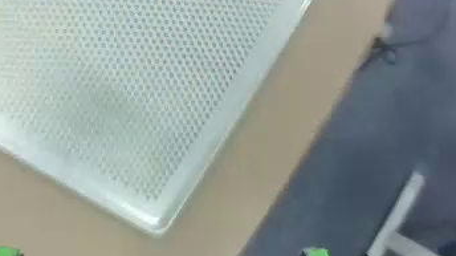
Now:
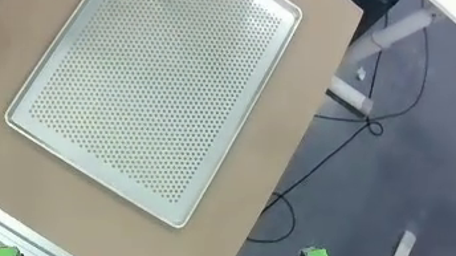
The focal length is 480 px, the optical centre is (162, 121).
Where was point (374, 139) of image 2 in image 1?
[388, 69]
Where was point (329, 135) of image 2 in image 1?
hidden
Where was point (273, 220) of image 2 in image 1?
hidden
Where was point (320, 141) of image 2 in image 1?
hidden
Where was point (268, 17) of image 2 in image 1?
out of view
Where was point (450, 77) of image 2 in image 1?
out of view
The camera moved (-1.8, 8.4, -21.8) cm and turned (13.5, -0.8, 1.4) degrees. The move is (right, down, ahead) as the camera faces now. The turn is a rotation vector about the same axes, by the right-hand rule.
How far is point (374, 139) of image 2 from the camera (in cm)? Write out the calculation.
In image 1: (388, 69)
Lens distortion: too large to triangulate
Estimated depth ≈ 172.6 cm
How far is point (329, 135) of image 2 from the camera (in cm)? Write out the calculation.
In image 1: hidden, so can't triangulate
Estimated depth ≈ 170.3 cm
